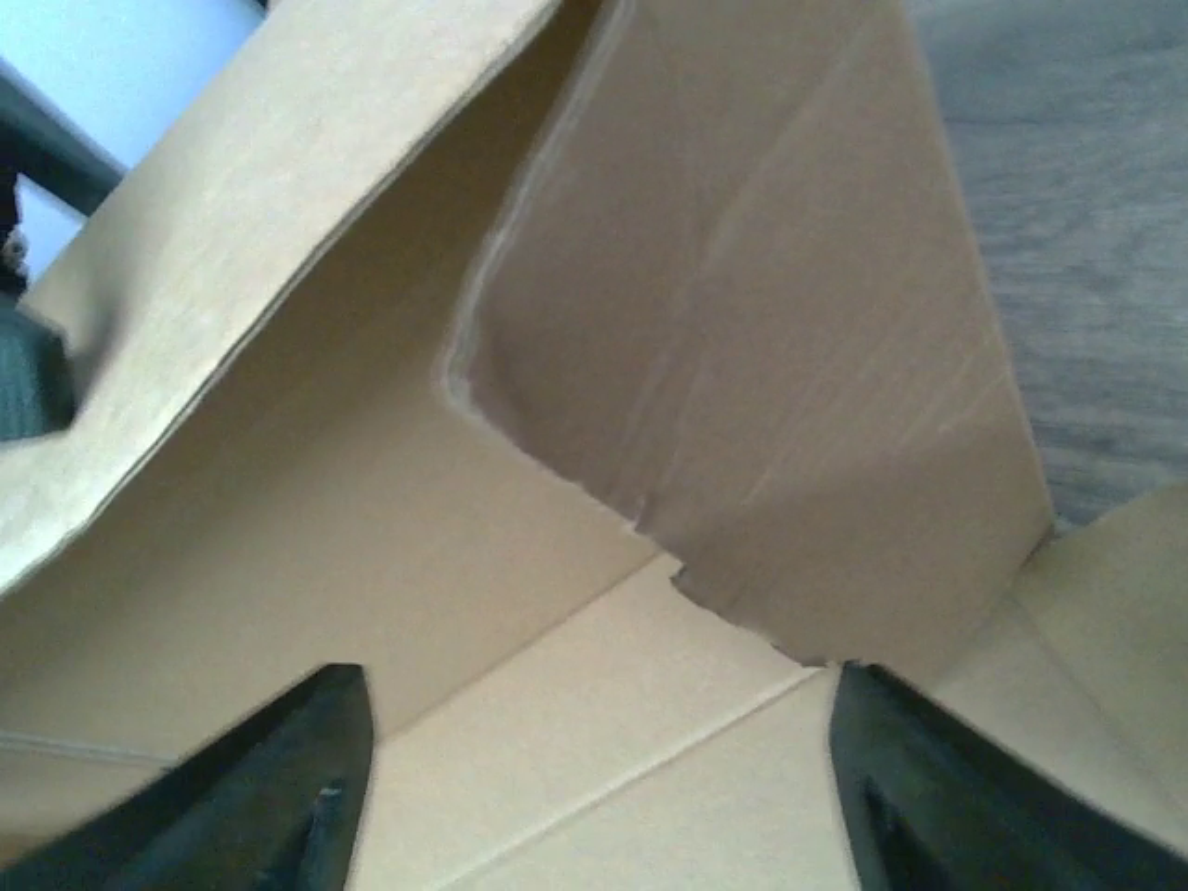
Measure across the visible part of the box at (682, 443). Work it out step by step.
Actual span ≈ 16.8 cm
Endpoints: (38, 443), (1031, 443)
Apparent span = 1031 - 38 = 993 px
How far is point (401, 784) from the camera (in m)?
0.270
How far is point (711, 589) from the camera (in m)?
0.100
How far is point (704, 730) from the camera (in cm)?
21.5
